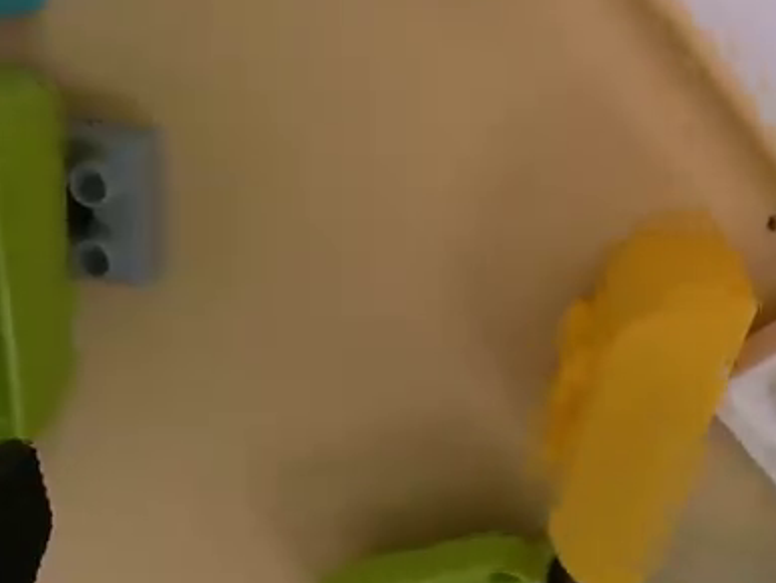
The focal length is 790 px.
Prompt: Suppose the grey block at (133,208) was the goal and the gripper had been traveling to the left as the camera sees it. Has it overshot or stopped short?
Response: stopped short

Prompt: From the camera's point of view, which way should the gripper move to reach the grey block at (133,208), left or right?
Response: left

